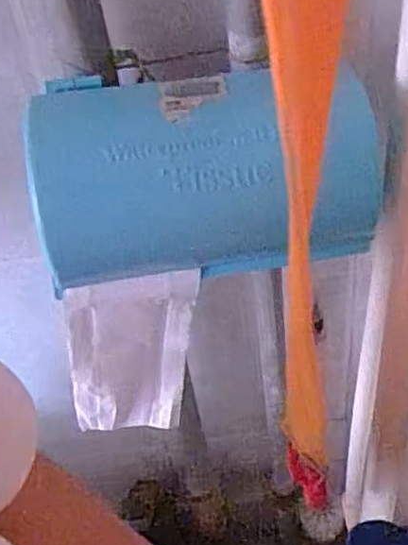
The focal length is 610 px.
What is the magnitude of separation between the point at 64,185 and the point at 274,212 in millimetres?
147

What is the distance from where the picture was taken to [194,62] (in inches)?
19.66

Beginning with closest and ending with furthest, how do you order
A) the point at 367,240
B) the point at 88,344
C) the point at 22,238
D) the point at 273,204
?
the point at 273,204 → the point at 367,240 → the point at 88,344 → the point at 22,238

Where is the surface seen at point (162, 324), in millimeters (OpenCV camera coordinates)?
(-33, 42, 512)

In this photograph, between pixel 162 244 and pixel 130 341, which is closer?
pixel 162 244

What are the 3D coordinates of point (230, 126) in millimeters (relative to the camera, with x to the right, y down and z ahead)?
(18, -98, 404)

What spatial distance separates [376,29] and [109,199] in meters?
0.292

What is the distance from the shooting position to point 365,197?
17.98 inches

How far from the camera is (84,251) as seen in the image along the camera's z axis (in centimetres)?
45.9

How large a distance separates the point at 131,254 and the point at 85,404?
0.568ft

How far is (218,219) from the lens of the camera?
16.96 inches

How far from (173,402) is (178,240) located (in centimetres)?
19.3

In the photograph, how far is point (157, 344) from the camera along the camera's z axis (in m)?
0.527

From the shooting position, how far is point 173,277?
0.471 metres

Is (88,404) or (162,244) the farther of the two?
(88,404)

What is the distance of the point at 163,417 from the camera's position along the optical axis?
0.583 m

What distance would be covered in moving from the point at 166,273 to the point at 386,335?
7.31 inches

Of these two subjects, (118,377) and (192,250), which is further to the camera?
(118,377)

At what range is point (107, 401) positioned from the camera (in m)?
0.559

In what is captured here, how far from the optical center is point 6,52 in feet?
1.715

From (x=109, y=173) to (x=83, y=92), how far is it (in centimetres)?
7.6

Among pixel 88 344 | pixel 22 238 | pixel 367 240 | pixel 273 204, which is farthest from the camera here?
pixel 22 238

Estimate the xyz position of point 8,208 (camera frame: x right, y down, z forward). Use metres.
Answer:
(-0.196, -0.066, 0.638)
